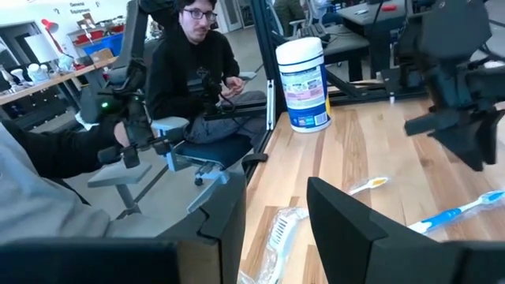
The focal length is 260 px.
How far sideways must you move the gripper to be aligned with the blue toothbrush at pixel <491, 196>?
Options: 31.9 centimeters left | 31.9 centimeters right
31.9 centimeters right
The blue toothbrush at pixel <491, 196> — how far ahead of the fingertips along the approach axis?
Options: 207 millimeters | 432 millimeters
207 millimeters
